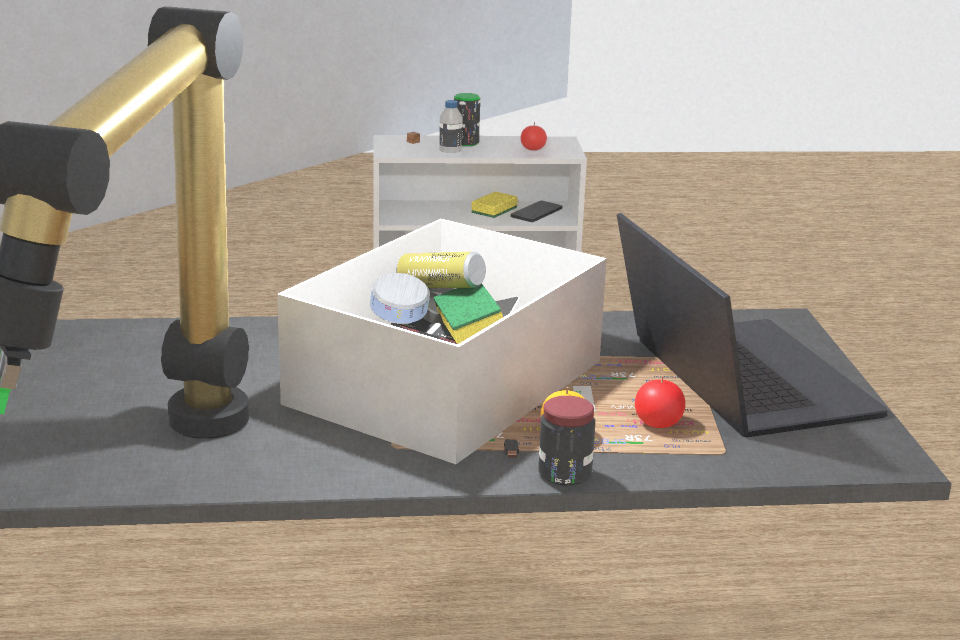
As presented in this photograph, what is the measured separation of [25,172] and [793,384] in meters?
1.186

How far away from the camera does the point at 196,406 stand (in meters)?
1.895

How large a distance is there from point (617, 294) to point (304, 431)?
3.131 m

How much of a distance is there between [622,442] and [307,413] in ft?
1.453

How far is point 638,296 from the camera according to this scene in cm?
216.6

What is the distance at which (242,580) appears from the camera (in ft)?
10.649

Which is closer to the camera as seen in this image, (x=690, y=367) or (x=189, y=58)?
(x=189, y=58)

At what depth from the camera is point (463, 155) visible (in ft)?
11.165

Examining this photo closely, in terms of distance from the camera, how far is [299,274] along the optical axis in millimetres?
5046

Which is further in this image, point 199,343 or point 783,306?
point 783,306

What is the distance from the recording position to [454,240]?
2226 mm

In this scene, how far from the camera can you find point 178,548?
11.034 ft

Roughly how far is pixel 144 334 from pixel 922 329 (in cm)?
324.8

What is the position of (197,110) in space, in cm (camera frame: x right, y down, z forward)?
(-35.4, -26.3, 175.0)

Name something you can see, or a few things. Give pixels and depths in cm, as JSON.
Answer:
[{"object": "sponge", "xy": [467, 311], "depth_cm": 199.2}, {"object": "can", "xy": [444, 268], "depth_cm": 203.4}]

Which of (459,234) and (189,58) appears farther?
(459,234)

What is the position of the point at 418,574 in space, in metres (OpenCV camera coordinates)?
(-0.145, 0.600, 3.289)

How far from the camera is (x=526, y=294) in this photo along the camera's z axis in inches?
85.91
